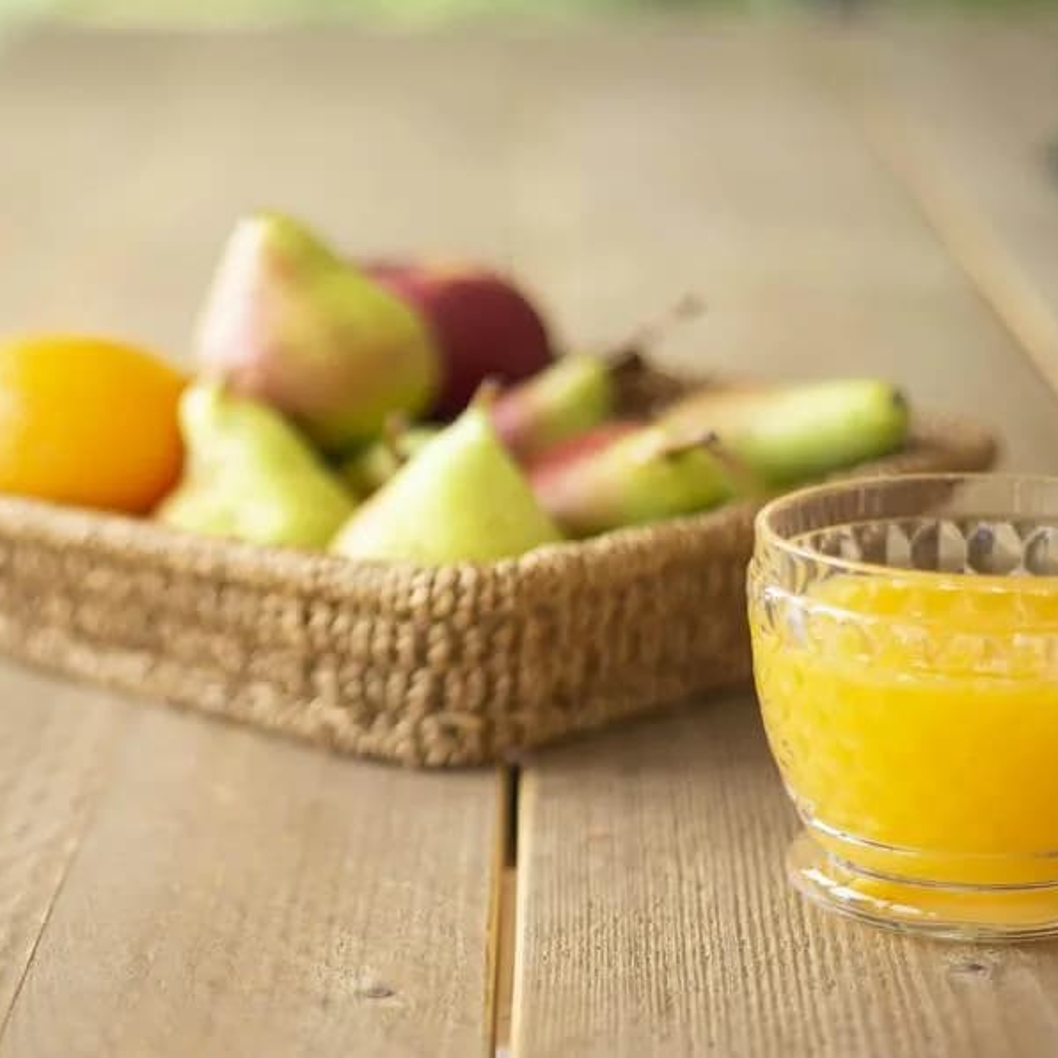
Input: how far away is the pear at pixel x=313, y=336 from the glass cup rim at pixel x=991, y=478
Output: about 201 millimeters
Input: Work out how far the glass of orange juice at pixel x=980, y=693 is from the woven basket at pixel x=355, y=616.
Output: about 172 millimeters
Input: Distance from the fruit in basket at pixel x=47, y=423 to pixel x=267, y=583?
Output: about 97 millimeters
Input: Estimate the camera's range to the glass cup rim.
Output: about 897 millimeters
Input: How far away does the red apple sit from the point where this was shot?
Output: about 1054 millimeters
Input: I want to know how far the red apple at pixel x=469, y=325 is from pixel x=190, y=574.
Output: about 140 millimeters
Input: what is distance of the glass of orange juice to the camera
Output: about 821 millimeters
